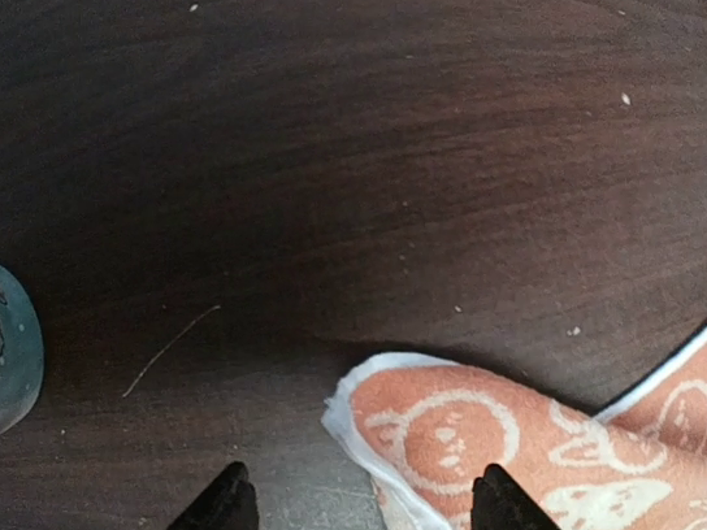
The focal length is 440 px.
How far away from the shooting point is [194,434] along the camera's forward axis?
15.2 centimetres

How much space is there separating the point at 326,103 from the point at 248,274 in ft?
0.232

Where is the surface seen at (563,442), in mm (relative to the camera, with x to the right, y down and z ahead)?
(79, 67, 143)

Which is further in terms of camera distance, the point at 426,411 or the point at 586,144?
the point at 586,144

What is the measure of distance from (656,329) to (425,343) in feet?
0.378

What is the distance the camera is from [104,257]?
0.494 ft

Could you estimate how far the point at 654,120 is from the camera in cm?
17.2

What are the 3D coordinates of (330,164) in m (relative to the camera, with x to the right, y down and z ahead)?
(-0.008, -0.037, 0.158)

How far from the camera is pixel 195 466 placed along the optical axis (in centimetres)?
15.2

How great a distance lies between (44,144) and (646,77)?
28.2 cm

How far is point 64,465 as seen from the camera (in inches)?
5.77

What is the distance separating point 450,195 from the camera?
16.2 cm

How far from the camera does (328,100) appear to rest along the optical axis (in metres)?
0.159

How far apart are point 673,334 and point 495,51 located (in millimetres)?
157

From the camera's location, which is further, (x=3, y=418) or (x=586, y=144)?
(x=586, y=144)

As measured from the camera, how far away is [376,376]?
149mm

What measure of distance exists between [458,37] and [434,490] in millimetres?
181

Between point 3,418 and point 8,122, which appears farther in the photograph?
point 8,122

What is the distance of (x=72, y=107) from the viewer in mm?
150

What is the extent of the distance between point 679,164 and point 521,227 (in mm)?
102

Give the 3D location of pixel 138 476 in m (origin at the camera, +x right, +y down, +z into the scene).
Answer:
(-0.088, 0.086, 0.150)
